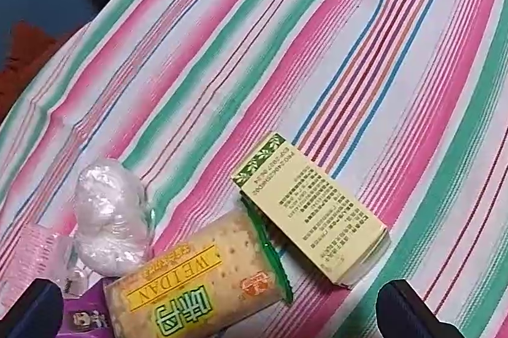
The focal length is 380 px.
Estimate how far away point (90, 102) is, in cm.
31.3
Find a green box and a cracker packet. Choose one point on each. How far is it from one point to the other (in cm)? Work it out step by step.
Green box: at (310, 217), depth ≈ 15.3 cm
Cracker packet: at (196, 293), depth ≈ 17.8 cm
Gap in the image plane ≈ 6.4 cm
Depth gap = 17.8 - 15.3 = 2.5 cm
Total distance = √(gap in the image plane² + depth gap²) = √(6.4² + 2.5²) = 6.9 cm
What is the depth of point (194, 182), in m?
0.23
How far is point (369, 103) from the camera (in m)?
0.20
